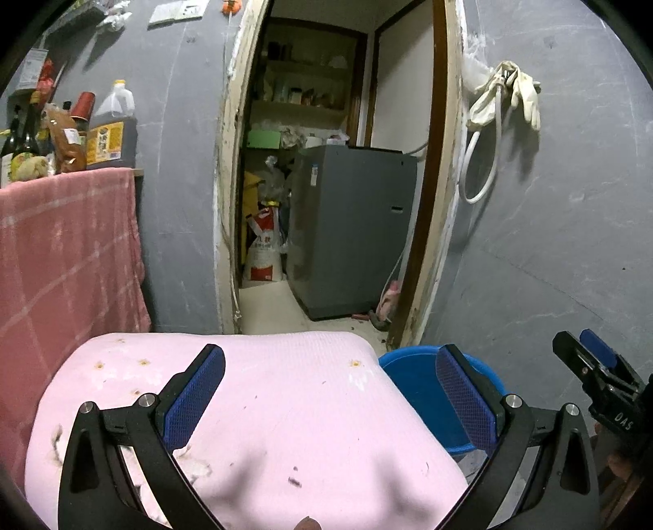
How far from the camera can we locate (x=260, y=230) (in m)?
1.526

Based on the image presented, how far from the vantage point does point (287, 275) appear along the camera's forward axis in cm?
161.0

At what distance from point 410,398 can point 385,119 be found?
1600mm

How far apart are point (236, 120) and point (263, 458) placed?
0.690 meters

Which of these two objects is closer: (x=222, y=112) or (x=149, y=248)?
(x=222, y=112)

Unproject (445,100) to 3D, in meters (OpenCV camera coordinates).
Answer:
(0.428, -0.634, 0.670)

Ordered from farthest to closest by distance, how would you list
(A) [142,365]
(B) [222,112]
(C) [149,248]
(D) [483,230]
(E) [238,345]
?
(D) [483,230]
(C) [149,248]
(B) [222,112]
(E) [238,345]
(A) [142,365]

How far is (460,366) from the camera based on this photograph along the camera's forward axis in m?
0.087

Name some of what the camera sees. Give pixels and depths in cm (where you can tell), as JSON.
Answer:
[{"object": "pink checked cloth", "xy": [65, 253]}, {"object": "sack", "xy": [263, 255], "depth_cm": 158.2}, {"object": "jug", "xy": [110, 131]}, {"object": "grey washing machine", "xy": [351, 228], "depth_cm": 111.4}, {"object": "hose", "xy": [498, 130], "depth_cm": 54.9}, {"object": "bucket", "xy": [420, 391], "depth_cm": 50.8}]

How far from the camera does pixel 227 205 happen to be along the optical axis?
0.602 m

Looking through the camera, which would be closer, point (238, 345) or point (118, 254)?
point (238, 345)

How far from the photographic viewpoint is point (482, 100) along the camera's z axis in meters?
0.519

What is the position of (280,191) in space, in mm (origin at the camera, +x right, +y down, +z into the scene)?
(-311, -548, 1576)

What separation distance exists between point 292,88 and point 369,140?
0.737 meters

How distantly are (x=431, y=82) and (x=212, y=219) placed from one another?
1.221 m

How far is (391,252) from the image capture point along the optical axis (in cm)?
124.0

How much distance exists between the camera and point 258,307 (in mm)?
1349

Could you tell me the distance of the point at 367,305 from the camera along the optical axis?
4.373 feet
